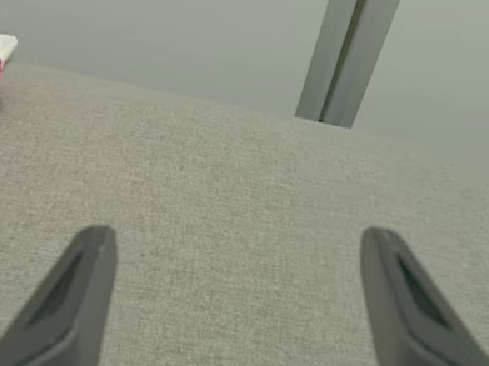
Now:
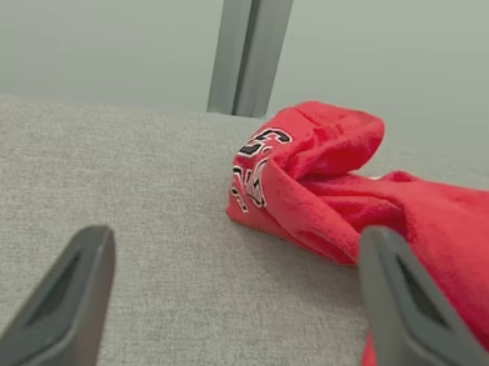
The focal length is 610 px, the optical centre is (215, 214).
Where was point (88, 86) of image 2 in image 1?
[184, 86]
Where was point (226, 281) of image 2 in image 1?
[328, 271]
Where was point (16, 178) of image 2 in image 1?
[137, 157]
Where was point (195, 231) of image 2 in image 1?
[299, 224]
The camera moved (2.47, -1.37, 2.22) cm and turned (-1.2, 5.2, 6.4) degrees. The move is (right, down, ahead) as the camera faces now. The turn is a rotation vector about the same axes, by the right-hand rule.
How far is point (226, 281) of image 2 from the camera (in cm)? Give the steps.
Match in image 1: (328, 271)
Lens distortion: small
With the camera's turn undone = (328, 271) rotated by (1.2, -5.2, -6.4) degrees = (276, 248)
Disparity in x = 276 - 226 = 50 px
Pixels from centre = 276 - 215 = 61 px
Depth = (focal length * move right - pixels from centre * move ahead) / disparity = (610 * 2.47 - 61 * 2.22) / 50 = (1506.7 - 135.42) / 50 = 1371.28 / 50 = 27.4 cm
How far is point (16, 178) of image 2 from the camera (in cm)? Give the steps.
Match in image 1: (137, 157)
Lens distortion: small
With the camera's turn undone = (137, 157) rotated by (1.2, -5.2, -6.4) degrees = (73, 155)
Disparity in x = 73 - 16 = 57 px
Pixels from centre = 73 - 215 = -142 px
Depth = (focal length * move right - pixels from centre * move ahead) / disparity = (610 * 2.47 - (-142) * 2.22) / 57 = (1506.7 - (-315.24)) / 57 = 1821.94 / 57 = 32.0 cm
